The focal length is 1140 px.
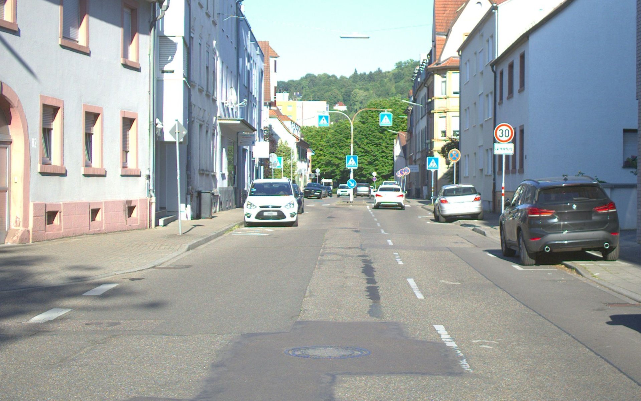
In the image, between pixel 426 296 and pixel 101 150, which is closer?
pixel 426 296

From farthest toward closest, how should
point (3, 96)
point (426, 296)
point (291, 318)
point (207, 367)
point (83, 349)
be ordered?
1. point (3, 96)
2. point (426, 296)
3. point (291, 318)
4. point (83, 349)
5. point (207, 367)

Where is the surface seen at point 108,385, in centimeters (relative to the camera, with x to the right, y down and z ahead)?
(-158, 141, 856)

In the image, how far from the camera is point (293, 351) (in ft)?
33.4

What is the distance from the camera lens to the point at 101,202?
2884 centimetres

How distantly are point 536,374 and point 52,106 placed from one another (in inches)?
738

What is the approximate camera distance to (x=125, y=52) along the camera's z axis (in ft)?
99.8

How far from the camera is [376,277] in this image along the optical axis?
60.5ft

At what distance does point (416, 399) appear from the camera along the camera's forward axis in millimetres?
8193

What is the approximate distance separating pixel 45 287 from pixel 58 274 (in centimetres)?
161

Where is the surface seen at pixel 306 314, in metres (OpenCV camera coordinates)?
(-0.14, 1.37, 13.32)

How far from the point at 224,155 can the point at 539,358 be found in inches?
1587

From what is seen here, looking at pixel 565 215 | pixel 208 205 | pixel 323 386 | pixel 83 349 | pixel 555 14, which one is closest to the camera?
pixel 323 386

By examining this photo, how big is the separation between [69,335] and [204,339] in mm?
1419

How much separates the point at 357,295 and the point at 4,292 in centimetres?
489

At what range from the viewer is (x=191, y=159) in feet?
133

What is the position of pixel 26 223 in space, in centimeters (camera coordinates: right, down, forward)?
(-644, 58, 2518)

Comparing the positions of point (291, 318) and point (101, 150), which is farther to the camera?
point (101, 150)

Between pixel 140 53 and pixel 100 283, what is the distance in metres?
15.8

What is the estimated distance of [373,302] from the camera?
587 inches

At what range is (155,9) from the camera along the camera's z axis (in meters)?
32.7

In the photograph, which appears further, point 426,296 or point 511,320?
point 426,296

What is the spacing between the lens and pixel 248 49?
60511 mm
